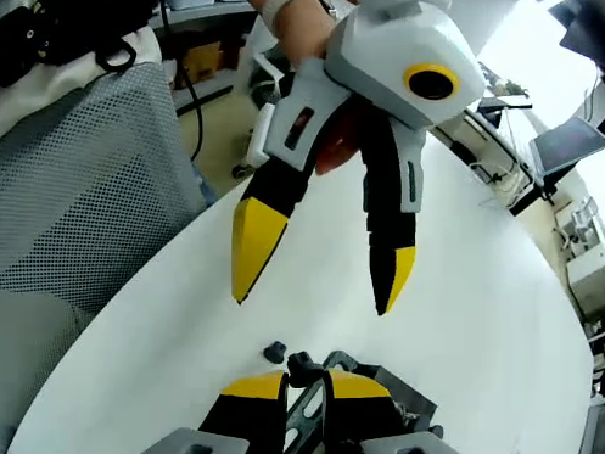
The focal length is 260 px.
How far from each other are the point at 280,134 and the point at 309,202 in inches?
7.36

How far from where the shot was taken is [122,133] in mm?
166

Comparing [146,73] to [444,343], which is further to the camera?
[444,343]

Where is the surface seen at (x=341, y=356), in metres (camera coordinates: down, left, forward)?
(0.118, -0.036, 0.214)

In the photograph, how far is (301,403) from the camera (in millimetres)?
183

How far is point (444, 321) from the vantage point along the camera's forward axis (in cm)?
27.2

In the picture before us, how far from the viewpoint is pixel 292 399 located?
0.613 feet

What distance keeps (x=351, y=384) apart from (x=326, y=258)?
18.6 cm

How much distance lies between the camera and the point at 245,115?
5.011 ft

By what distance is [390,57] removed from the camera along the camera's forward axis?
0.095 m

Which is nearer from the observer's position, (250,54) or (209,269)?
(209,269)

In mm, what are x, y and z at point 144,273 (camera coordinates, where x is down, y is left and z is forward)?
(41, 148, 206)

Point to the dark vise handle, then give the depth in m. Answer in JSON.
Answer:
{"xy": [306, 366], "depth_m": 0.111}

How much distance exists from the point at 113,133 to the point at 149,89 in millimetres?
46

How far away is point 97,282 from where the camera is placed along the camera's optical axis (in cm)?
20.1

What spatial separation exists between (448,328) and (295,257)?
21.4cm

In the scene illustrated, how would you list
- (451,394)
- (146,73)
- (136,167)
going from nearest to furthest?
(146,73)
(136,167)
(451,394)

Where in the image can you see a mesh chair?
(44,245)

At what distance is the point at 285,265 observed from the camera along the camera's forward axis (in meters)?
0.252
